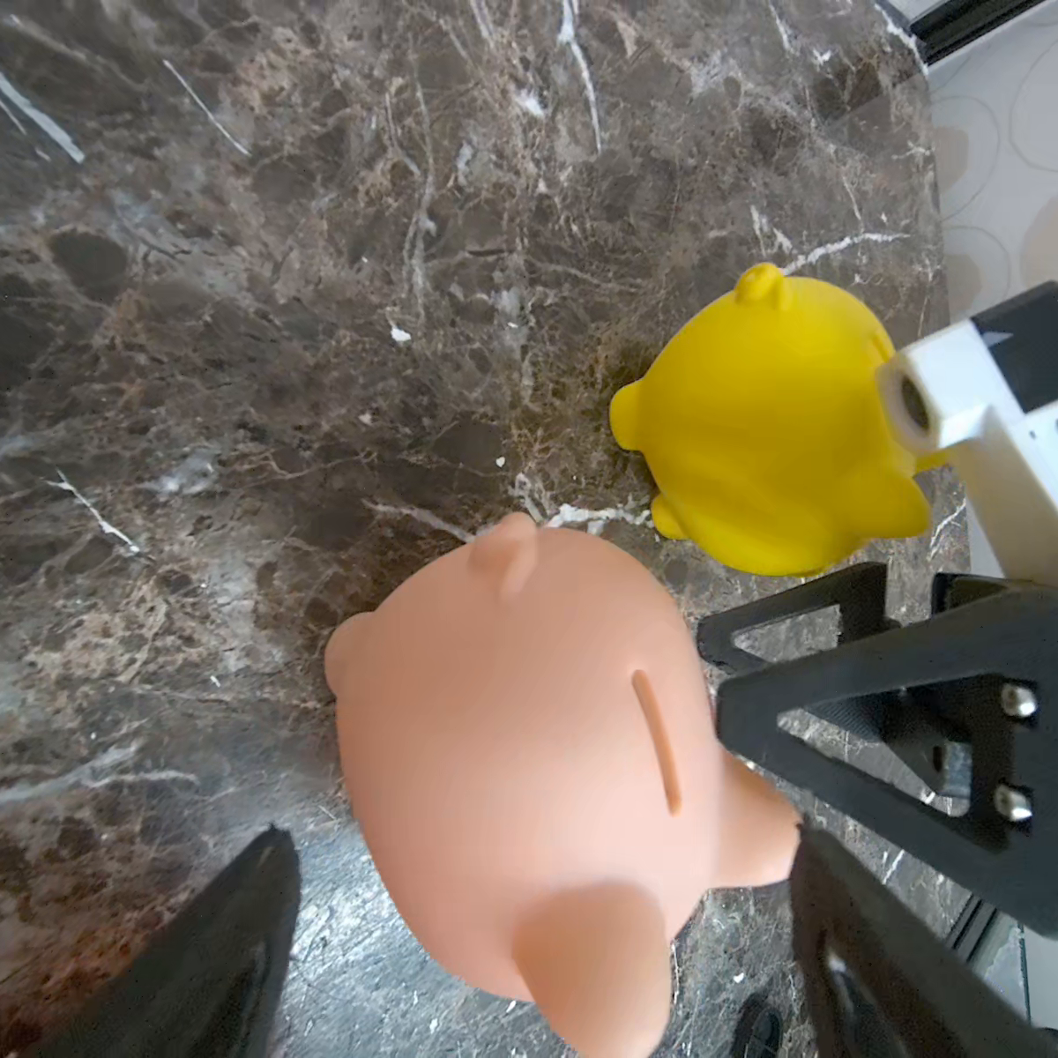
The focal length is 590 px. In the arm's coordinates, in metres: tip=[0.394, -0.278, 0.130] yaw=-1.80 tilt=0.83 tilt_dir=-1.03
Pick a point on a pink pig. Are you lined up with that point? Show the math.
Pink pig: at (553, 799)
Spot straight below the gripper: (429, 795)
Offset right in the picture ~ 0.018 m
Offset up in the picture ~ 0.000 m
Picture right, in the arm's axes = (cos(yaw), sin(yaw)) = (cos(-1.80), sin(-1.80)) = (-0.227, -0.974)
Picture up, in the arm's axes = (-sin(yaw), cos(yaw)) = (0.974, -0.227)
Move = offset right * picture right + offset up * picture up = 0.018 * (-0.227, -0.974) + 0.000 * (0.974, -0.227) = (-0.004, -0.018) m
Target = tip + move = (0.394, -0.278) + (-0.004, -0.018) = (0.390, -0.296) m
Distance to move = sqrt((-0.004)**2 + (-0.018)**2) = 0.018 m
Lined up (within 0.02 m)? 0.018 < 0.02, so yes
